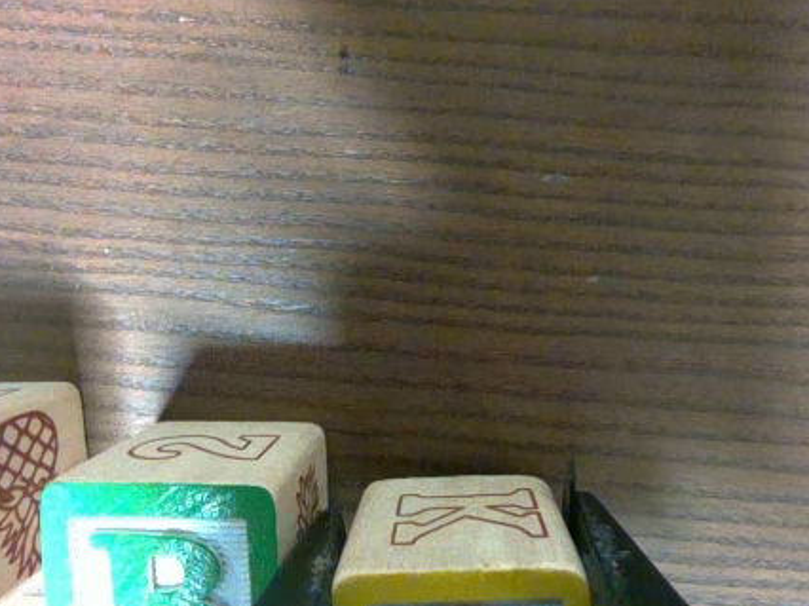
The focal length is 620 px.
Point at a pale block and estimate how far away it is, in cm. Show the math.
Location: (179, 515)
Endpoints: (44, 552), (291, 548)
Apparent size = √((291 - 44)² + (552 - 548)²) = 247 px
Real size ≈ 3.0 cm
Distance from the camera = focal length × real size / apparent size = 620 × 3.0 / 247 = 7.5 cm
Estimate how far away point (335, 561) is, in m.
0.083
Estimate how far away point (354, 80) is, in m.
0.098
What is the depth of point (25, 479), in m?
0.090
